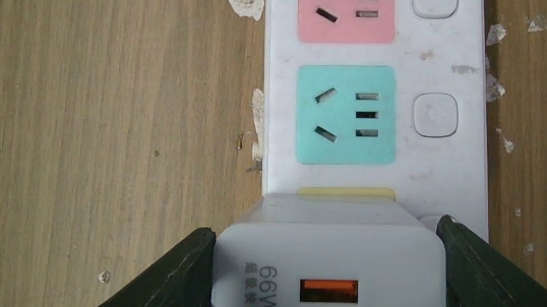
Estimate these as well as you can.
the socket @ (458, 60) horizontal side vs hand = right
measured depth of the socket @ (458, 60) (inches) = 5.5
the socket @ (458, 60) offset above or below gripper aim (wrist camera) (inches; count down as positive) = -1.0
